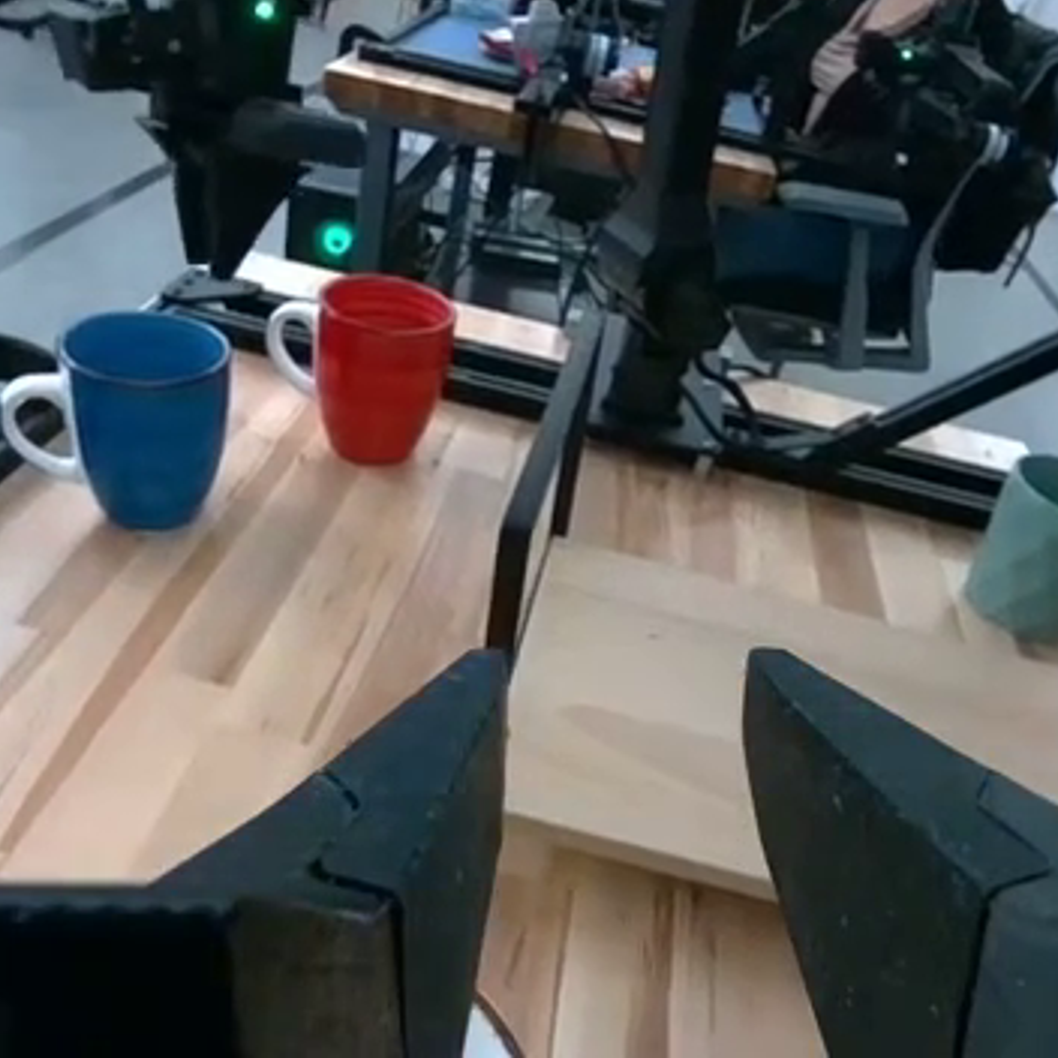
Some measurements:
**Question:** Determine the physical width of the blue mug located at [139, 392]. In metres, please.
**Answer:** Around 0.098 metres

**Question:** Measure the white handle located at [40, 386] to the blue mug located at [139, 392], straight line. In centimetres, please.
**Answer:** Around 6.2 centimetres

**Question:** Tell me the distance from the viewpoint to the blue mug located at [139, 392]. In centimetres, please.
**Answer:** Around 49.1 centimetres

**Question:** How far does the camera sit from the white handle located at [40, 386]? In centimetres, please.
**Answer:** Around 50.8 centimetres

